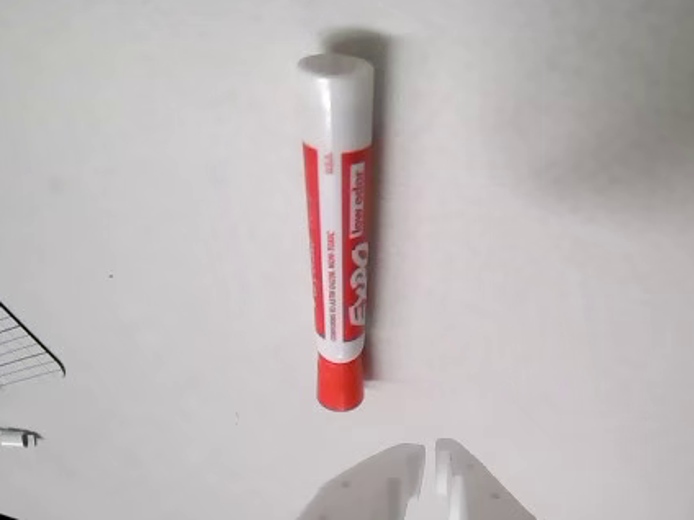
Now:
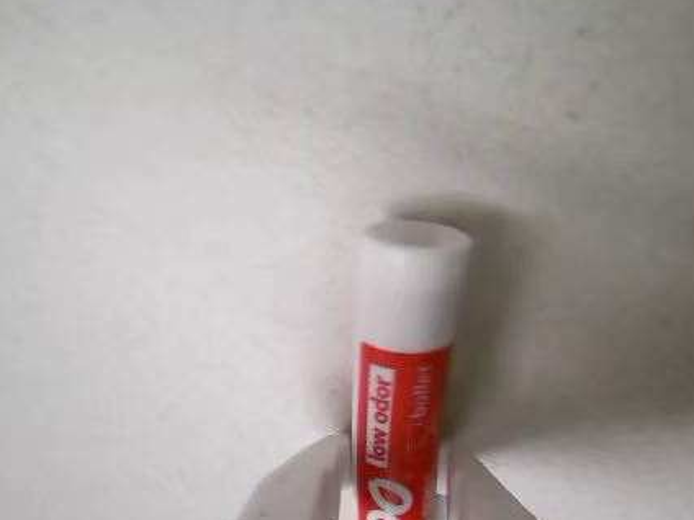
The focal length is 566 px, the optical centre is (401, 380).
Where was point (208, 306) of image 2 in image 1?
[262, 142]
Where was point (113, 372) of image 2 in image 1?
[215, 199]
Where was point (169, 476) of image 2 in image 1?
[264, 275]
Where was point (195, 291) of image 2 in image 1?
[252, 132]
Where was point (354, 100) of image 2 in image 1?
out of view
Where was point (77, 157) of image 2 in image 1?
[162, 44]
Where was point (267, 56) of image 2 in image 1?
out of view
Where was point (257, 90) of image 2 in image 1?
out of view
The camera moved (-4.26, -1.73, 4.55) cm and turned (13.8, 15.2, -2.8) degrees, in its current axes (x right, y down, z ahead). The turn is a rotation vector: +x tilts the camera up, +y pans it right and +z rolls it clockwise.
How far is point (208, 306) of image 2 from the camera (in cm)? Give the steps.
Match in image 1: (262, 142)
Lens distortion: small
Without the rotation = (262, 142) rotated by (-13.8, -15.2, 2.8) degrees = (114, 265)
Disparity in x = 114 - 208 = -94 px
Pixels from centre = 114 - 401 = -287 px
Depth = (focal length * move right - pixels from centre * move ahead) / disparity = (566 * (-4.26) - (-287) * 4.55) / (-94) = (-2411.16 - (-1305.85)) / (-94) = -1105.31 / (-94) = 11.8 cm
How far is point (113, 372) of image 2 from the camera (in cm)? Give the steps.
Match in image 1: (215, 199)
Lens distortion: small
Without the rotation = (215, 199) rotated by (-13.8, -15.2, 2.8) degrees = (50, 315)
Disparity in x = 50 - 113 = -63 px
Pixels from centre = 50 - 401 = -351 px
Depth = (focal length * move right - pixels from centre * move ahead) / disparity = (566 * (-4.26) - (-351) * 4.55) / (-63) = (-2411.16 - (-1597.05)) / (-63) = -814.11 / (-63) = 12.9 cm
